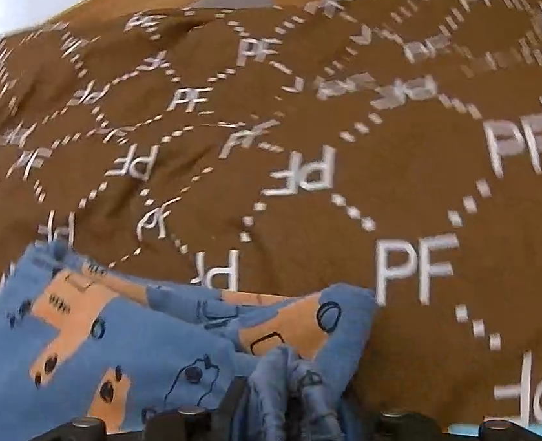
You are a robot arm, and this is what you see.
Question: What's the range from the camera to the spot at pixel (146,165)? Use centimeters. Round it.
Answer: approximately 33 cm

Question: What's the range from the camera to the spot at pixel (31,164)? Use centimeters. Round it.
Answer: approximately 35 cm

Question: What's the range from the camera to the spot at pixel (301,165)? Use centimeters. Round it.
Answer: approximately 23 cm

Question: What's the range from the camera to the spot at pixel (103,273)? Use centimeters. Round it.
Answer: approximately 23 cm

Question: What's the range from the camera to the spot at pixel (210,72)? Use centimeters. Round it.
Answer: approximately 41 cm

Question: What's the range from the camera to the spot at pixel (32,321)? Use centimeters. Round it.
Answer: approximately 21 cm

